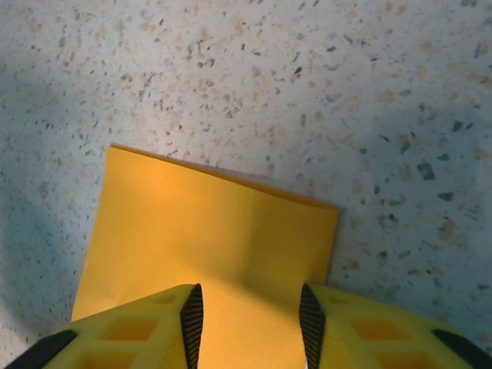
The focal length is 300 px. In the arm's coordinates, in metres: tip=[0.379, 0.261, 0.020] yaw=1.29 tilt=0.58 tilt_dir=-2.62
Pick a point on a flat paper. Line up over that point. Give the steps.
Flat paper: pixel (216, 223)
Where the gripper would land: (261, 289)
Error right in the image ~ -0.017 m
Error up in the image ~ 0.021 m
Image right, in the arm's axes = (cos(yaw), sin(yaw)) = (cos(1.29), sin(1.29)) = (0.277, 0.961)
Image up, in the arm's axes = (-sin(yaw), cos(yaw)) = (-0.961, 0.277)
Move = error right * image right + error up * image up = -0.017 * (0.277, 0.961) + 0.021 * (-0.961, 0.277) = (-0.025, -0.011) m
Target = tip + move = (0.379, 0.261) + (-0.025, -0.011) = (0.354, 0.250) m
Distance to move = sqrt((-0.025)**2 + (-0.011)**2) = 0.027 m
Lined up before the move (within 0.02 m)? 0.027 >= 0.02, so no
